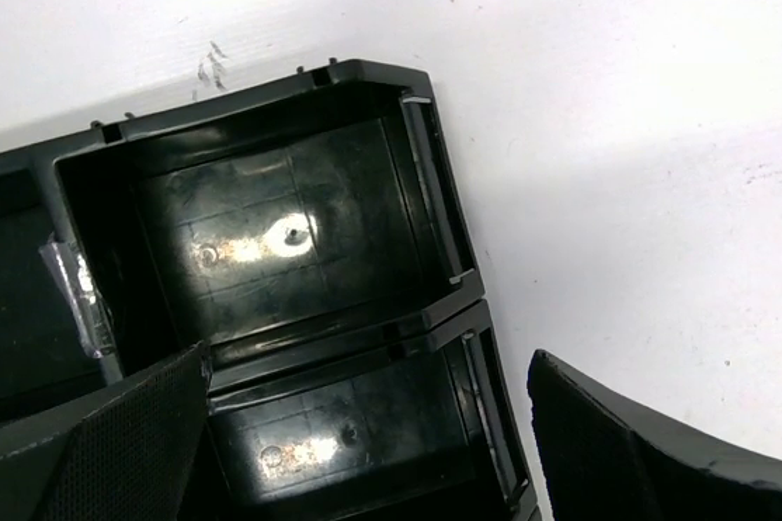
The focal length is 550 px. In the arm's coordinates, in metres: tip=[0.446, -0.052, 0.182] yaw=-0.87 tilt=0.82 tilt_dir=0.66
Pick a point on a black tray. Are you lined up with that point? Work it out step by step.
Black tray: at (282, 214)
Going straight down, the gripper lands at: (368, 315)
Offset right in the image ≈ -0.048 m
Offset up in the image ≈ 0.050 m
Image right, in the arm's axes = (cos(yaw), sin(yaw)) = (cos(-0.87), sin(-0.87)) = (0.645, -0.764)
Image up, in the arm's axes = (-sin(yaw), cos(yaw)) = (0.764, 0.645)
Move = offset right · image right + offset up · image up = -0.048 · (0.645, -0.764) + 0.050 · (0.764, 0.645) = (0.007, 0.069) m
Target = tip + move = (0.446, -0.052) + (0.007, 0.069) = (0.453, 0.017) m
Length of the move = √(0.007² + 0.069²) = 0.069 m
Lined up (within 0.02 m)? 0.069 ≥ 0.02, so no
